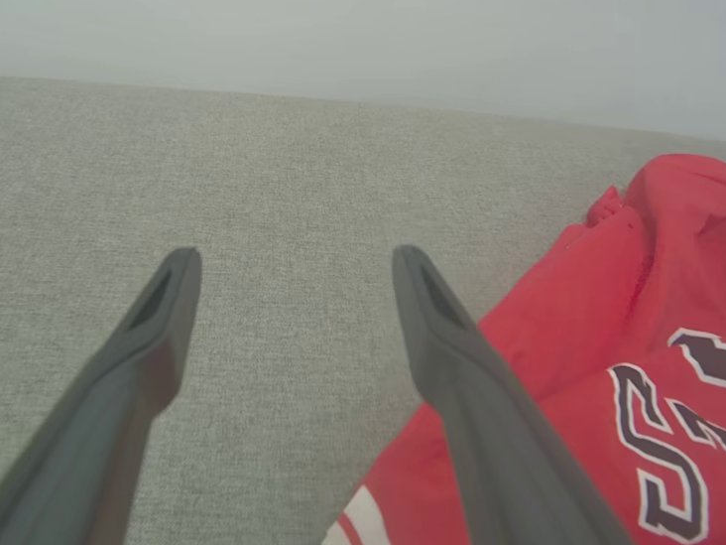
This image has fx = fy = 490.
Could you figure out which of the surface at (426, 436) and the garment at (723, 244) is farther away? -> the garment at (723, 244)
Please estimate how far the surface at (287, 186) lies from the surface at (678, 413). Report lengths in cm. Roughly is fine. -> 22cm
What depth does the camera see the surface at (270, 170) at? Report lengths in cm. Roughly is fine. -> 31cm
